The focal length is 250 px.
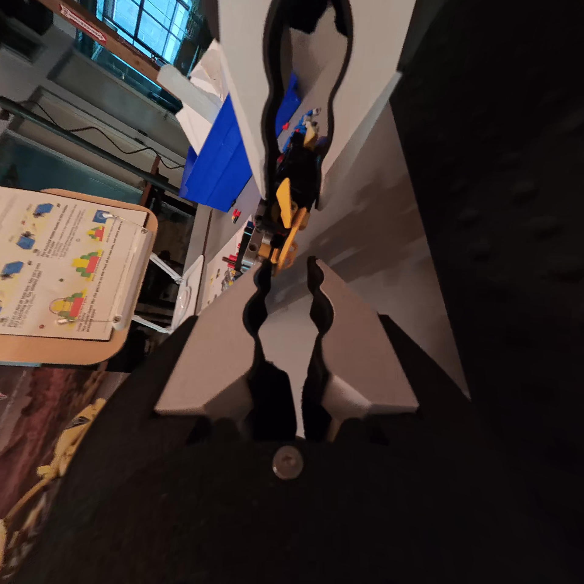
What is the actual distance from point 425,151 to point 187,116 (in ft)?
1.943

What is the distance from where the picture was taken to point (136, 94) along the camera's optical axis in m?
4.551

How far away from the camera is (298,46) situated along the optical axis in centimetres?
49.6

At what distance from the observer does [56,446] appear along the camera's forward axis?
0.321 meters

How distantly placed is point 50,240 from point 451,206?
2.099 ft

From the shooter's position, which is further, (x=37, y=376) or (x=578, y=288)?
(x=37, y=376)

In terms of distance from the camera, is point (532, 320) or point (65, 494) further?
point (532, 320)

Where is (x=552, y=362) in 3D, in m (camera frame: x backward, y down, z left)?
(-0.096, 0.028, -0.102)

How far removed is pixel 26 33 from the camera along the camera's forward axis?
3.592m

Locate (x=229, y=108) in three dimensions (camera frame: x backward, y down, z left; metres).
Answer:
(-0.387, -0.290, 0.099)

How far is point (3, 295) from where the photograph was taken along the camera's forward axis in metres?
0.413

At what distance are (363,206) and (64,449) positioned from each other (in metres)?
0.475

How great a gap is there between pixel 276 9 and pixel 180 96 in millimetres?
356

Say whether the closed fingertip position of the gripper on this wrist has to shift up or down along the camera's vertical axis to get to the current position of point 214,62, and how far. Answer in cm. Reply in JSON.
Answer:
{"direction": "up", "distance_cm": 36.2}

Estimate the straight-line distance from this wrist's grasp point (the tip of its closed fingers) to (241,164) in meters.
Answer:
0.405

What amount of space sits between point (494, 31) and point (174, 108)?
6.381m

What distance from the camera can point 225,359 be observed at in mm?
77

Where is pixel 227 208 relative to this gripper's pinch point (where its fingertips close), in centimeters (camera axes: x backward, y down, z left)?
(-39.7, -17.2, 14.5)

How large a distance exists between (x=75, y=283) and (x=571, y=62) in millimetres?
634

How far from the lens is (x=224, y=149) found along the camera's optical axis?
0.441 meters

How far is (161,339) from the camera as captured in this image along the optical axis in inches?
115.51

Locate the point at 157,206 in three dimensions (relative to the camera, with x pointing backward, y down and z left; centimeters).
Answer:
(-202.7, -71.1, 111.1)

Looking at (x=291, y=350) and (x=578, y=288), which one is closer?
(x=578, y=288)

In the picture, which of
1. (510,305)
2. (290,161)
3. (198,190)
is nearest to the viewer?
(510,305)

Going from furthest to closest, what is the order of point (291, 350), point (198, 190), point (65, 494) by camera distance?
point (198, 190)
point (291, 350)
point (65, 494)

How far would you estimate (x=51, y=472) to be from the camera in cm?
30.7

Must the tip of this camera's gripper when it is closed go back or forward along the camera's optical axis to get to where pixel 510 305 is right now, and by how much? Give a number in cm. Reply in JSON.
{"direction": "back", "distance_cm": 4.2}
